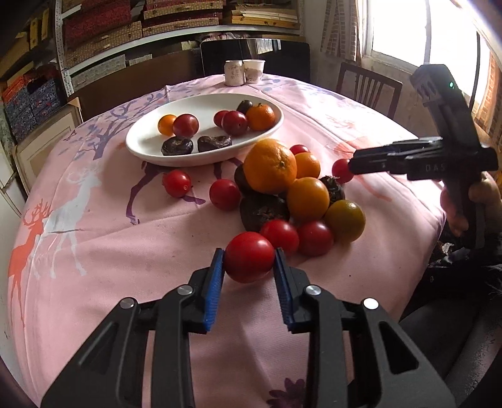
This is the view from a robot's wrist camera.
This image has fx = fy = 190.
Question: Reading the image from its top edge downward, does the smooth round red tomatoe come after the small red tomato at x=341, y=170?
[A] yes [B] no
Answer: A

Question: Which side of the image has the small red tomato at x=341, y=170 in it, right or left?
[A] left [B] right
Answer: B

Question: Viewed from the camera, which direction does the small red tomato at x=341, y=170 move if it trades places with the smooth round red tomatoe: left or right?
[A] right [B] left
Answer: B

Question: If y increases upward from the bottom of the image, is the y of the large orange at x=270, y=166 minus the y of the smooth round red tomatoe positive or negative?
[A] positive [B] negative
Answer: A

